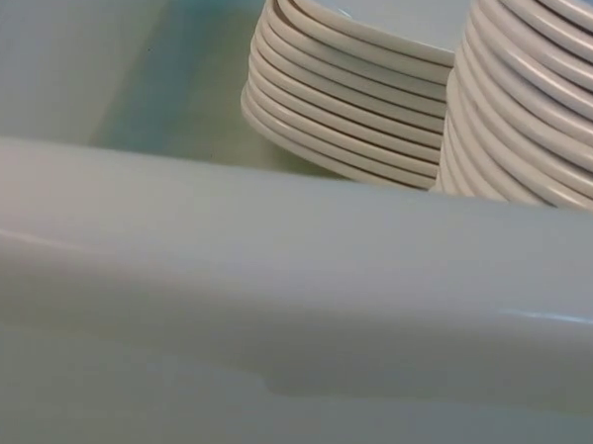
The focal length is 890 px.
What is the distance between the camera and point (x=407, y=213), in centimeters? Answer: Roughly 13.3 cm.
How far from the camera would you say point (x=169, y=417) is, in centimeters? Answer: It's roughly 17.0 cm from the lens.
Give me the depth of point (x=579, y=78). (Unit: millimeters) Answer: Close to 194 mm.
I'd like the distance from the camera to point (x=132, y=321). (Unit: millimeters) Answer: I'd estimate 129 mm.
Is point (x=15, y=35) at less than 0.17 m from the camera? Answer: No.
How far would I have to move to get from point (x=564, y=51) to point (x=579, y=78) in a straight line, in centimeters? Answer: approx 0.8 cm
